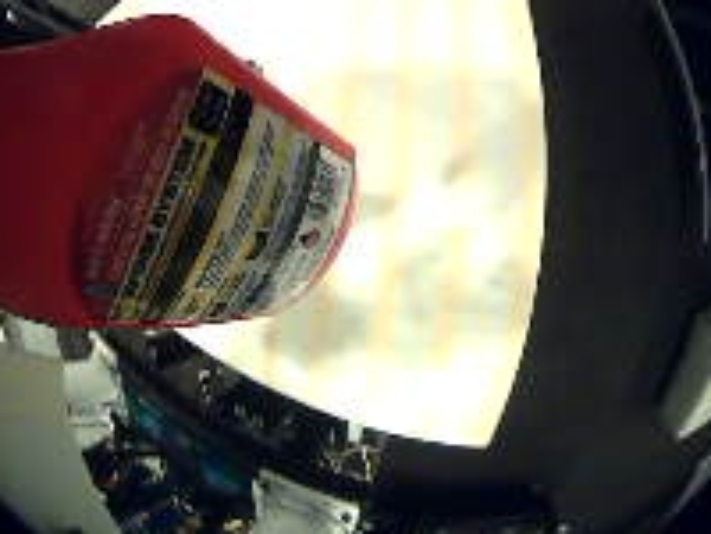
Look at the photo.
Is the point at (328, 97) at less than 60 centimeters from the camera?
Yes
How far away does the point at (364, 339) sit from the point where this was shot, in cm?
Looks like 29.8 centimeters.
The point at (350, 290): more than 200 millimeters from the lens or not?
Yes
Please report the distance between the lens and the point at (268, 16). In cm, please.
27.0 centimeters.
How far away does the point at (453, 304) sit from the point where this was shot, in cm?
Roughly 26.3 centimeters.
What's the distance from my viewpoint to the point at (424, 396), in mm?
Approximately 289 millimeters.
